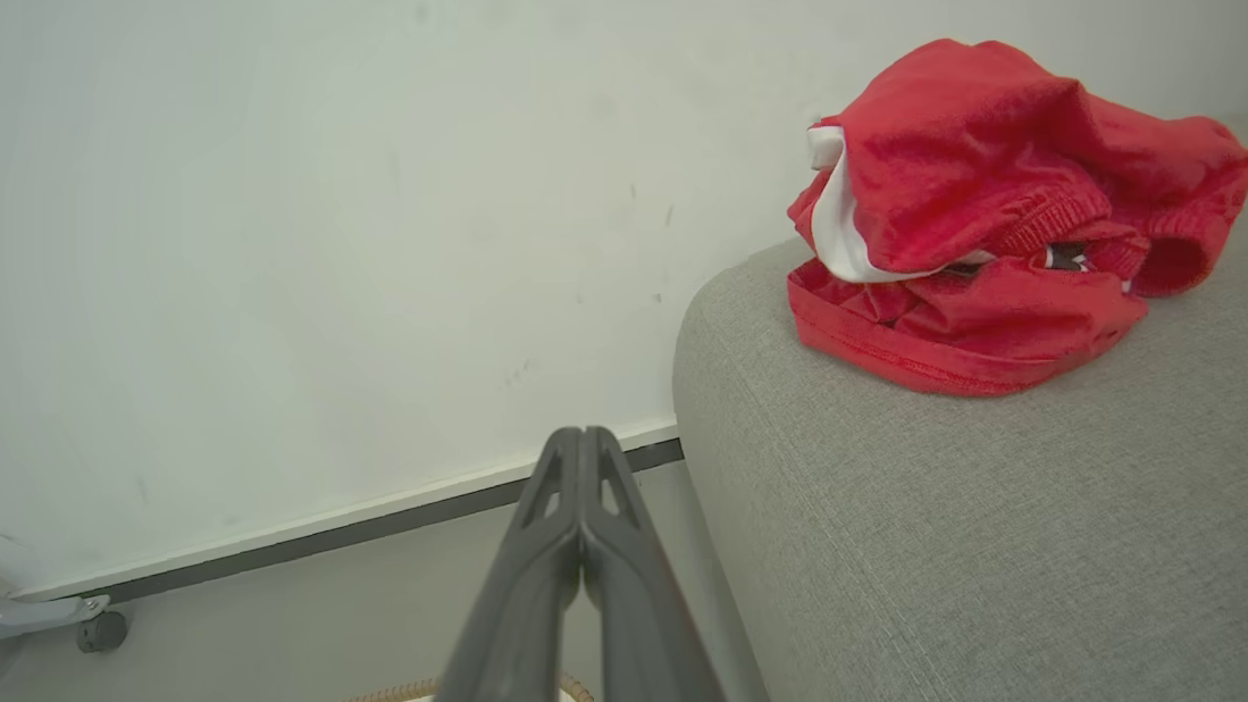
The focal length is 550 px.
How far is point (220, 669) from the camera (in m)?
0.72
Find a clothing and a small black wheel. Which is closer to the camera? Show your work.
Clothing: at (1014, 206), depth ≈ 24.0 cm
Small black wheel: at (106, 628), depth ≈ 77.6 cm
Depths: 24.0 < 77.6
Closer to the camera: clothing
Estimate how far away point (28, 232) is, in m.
0.56
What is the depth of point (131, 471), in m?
0.73
